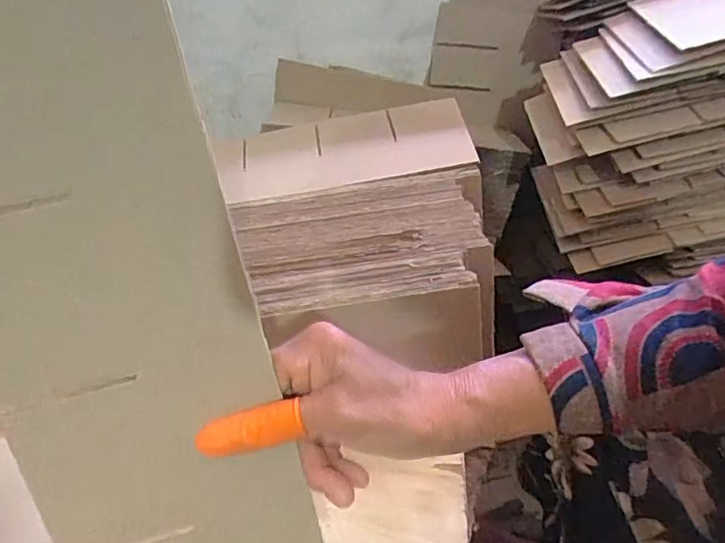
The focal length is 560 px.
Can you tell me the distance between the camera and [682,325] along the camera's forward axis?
1.001 ft

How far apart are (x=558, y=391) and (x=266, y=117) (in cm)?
66.7

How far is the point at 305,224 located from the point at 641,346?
354mm

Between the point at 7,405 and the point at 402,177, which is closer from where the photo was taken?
the point at 7,405

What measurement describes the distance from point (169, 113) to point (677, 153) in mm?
513

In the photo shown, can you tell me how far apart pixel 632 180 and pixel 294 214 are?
0.36 m

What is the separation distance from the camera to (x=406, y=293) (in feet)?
1.60

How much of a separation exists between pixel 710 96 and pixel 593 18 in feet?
0.55

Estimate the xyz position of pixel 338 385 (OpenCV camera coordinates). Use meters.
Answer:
(-0.012, 0.056, 0.276)

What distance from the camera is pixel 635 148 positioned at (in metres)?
0.57

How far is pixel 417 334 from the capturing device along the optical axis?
49.9cm

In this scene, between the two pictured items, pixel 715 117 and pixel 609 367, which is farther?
pixel 715 117

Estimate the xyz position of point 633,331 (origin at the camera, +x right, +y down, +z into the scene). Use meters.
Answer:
(0.148, 0.033, 0.309)

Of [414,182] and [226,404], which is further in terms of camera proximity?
[414,182]

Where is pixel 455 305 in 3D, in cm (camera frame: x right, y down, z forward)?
(8.1, 3.0, 49.2)

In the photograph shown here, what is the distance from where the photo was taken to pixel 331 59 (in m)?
0.81

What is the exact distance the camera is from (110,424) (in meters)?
0.28

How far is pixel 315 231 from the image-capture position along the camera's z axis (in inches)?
22.36

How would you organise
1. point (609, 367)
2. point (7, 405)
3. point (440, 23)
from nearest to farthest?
1. point (7, 405)
2. point (609, 367)
3. point (440, 23)

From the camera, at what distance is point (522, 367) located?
0.30 m

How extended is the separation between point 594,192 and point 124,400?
0.53 metres

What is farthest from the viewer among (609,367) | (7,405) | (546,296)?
(546,296)

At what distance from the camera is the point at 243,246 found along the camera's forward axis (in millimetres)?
559
